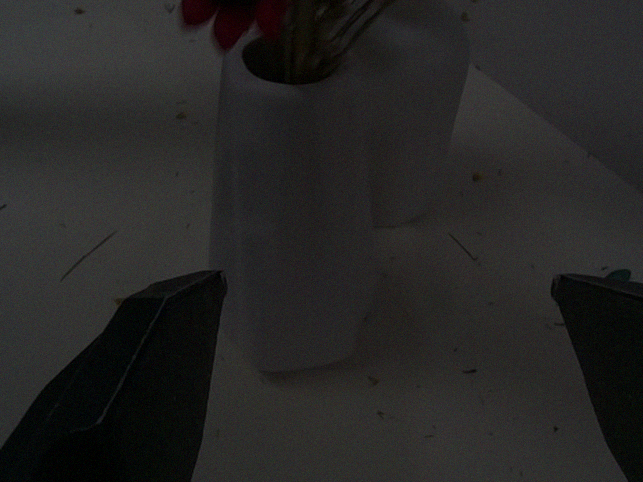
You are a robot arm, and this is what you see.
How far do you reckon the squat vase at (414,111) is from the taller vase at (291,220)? 10.0 centimetres
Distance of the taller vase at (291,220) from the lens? 18.0 centimetres
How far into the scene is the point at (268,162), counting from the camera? 16.7 centimetres
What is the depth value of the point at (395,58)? 23.2 centimetres
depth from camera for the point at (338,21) 15.3 centimetres
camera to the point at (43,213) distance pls 30.5 centimetres
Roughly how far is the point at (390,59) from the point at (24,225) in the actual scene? 21.4 centimetres
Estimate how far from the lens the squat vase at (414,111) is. 24.6 centimetres
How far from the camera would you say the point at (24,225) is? 29.9 centimetres
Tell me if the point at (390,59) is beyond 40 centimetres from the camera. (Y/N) N
